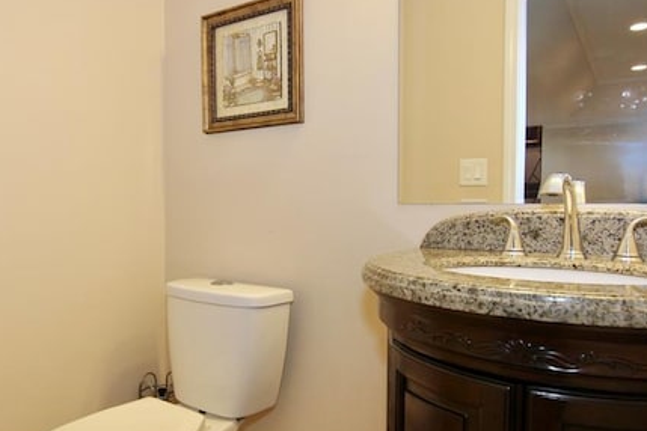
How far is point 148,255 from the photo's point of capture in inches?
70.8

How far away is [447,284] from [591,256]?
55 centimetres

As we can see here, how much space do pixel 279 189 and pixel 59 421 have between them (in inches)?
39.5

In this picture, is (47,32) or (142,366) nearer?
(47,32)

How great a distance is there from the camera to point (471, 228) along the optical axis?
49.0 inches

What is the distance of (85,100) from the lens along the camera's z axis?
1585 millimetres

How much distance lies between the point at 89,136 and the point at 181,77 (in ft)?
1.32

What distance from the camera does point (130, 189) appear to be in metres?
1.73

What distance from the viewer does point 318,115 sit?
59.1 inches

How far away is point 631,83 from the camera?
122 cm

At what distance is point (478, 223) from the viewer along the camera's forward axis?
1237 mm

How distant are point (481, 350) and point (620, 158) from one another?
0.72 meters

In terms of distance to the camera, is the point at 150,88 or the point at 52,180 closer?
the point at 52,180

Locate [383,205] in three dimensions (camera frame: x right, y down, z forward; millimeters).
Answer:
(161, -25, 1401)

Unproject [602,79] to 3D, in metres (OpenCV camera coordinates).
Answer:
(0.64, -0.31, 1.25)

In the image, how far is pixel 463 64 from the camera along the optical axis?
1416 millimetres

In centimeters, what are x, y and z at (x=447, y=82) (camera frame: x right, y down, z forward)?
(33, -36, 142)

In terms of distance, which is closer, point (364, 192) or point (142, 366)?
point (364, 192)

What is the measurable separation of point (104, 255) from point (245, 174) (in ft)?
1.79

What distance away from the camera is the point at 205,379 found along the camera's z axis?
1441mm

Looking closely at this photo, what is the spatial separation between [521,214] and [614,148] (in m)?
0.26
